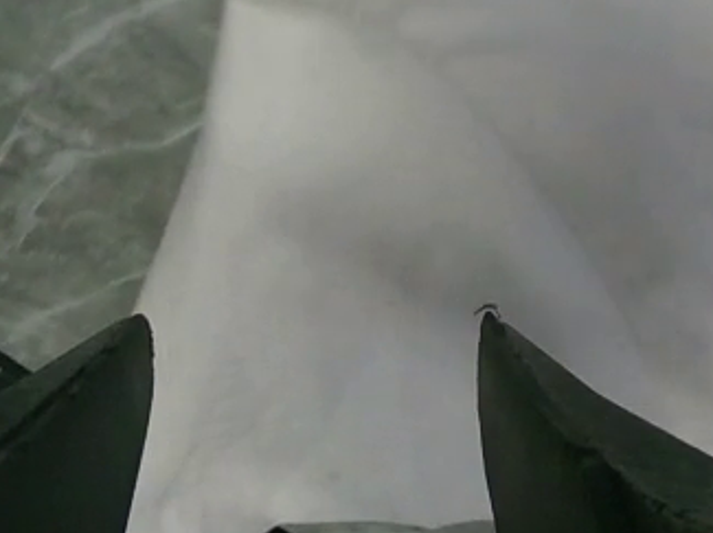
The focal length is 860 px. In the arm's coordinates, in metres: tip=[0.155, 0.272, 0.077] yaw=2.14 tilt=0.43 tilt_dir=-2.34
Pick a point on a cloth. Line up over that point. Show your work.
Cloth: at (624, 27)
Spot straight below the gripper: (350, 193)
Offset right in the picture: about 0.058 m
Offset up in the picture: about 0.041 m
Picture right, in the arm's axes = (cos(yaw), sin(yaw)) = (cos(2.14), sin(2.14)) = (-0.539, 0.842)
Picture up, in the arm's axes = (-sin(yaw), cos(yaw)) = (-0.842, -0.539)
Move = offset right * picture right + offset up * picture up = 0.058 * (-0.539, 0.842) + 0.041 * (-0.842, -0.539) = (-0.066, 0.027) m
New position = tip + move = (0.155, 0.272) + (-0.066, 0.027) = (0.089, 0.299) m
Distance to move = sqrt((-0.066)^2 + 0.027^2) = 0.071 m
Lined up already (within 0.02 m)? 0.071 >= 0.02, so no
